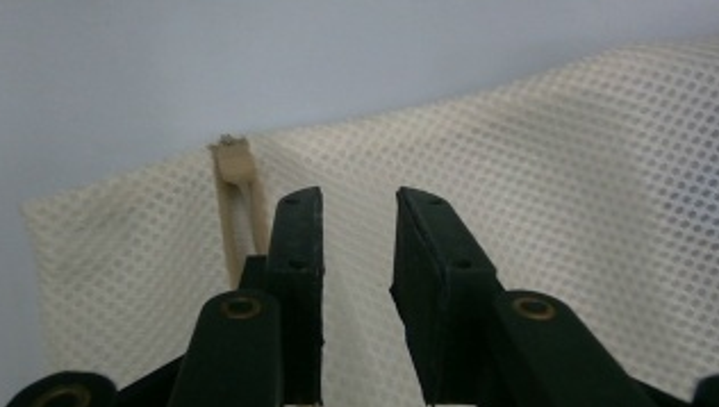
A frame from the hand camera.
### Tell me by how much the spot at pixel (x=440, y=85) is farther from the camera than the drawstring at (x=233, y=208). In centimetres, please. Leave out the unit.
3.0

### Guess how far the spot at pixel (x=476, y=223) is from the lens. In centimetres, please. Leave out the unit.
17.3

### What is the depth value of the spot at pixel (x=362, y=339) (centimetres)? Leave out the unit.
15.5

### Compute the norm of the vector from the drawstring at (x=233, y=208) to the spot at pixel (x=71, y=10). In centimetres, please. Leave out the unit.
9.5

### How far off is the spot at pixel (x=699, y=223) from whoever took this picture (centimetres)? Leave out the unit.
17.5

